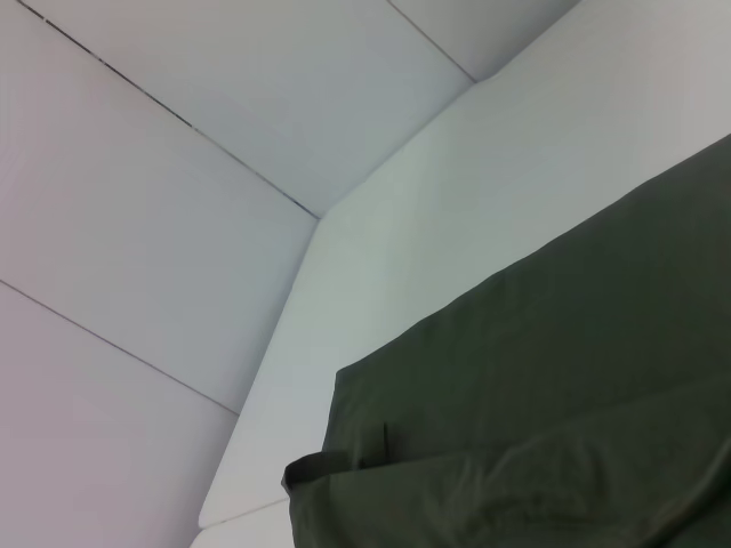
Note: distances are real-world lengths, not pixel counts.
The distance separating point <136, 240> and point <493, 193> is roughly 55.5 cm.
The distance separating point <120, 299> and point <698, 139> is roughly 76.6 cm.
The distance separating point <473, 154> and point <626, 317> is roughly 41.1 cm.
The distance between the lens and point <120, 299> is 97.7 cm.
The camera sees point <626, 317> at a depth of 45.9 cm.
